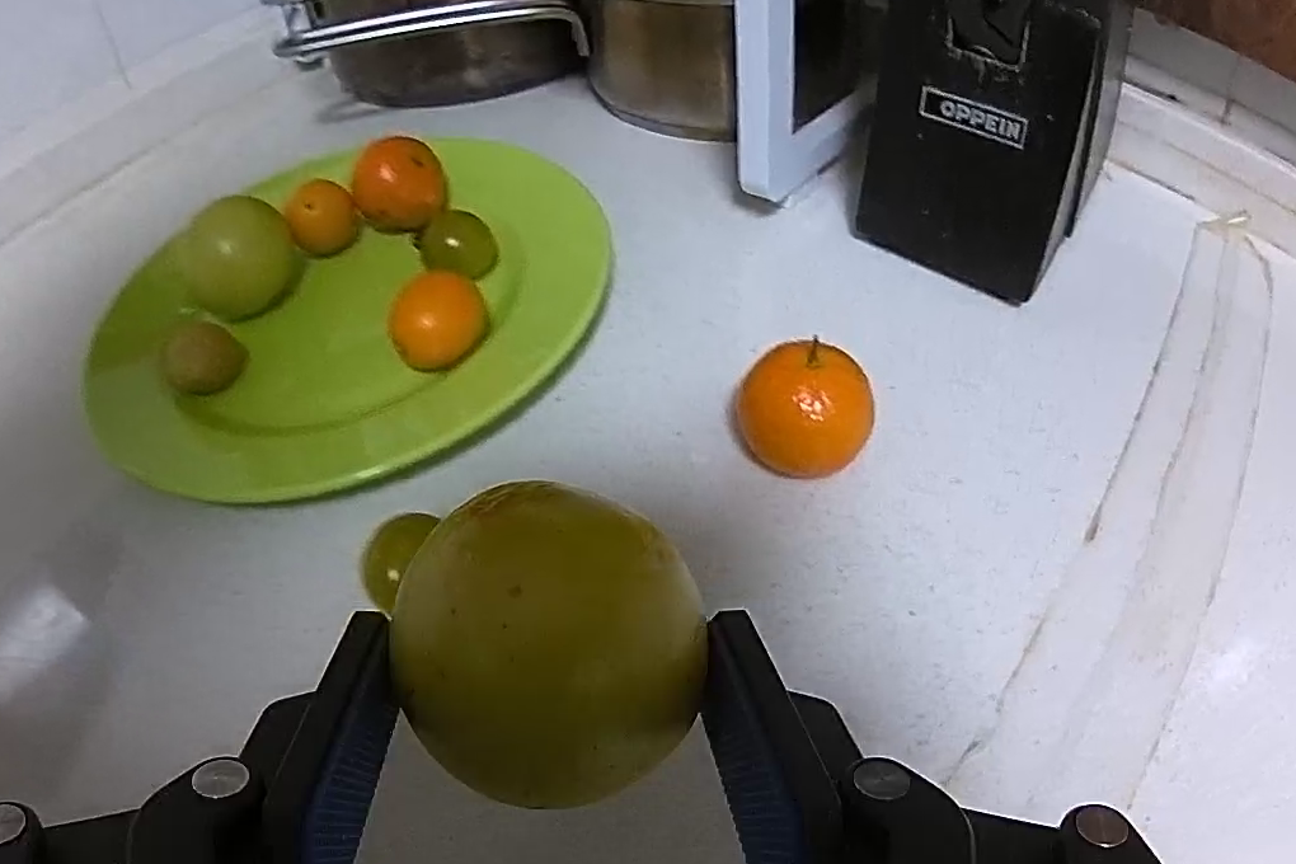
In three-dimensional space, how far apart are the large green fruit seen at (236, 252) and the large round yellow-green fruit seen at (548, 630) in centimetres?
24.7 centimeters.

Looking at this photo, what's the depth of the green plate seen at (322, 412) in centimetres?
26.8 centimeters.

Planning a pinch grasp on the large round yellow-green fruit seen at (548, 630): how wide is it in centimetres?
4.4 centimeters.

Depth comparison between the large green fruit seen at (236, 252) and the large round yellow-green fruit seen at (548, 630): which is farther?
The large green fruit.

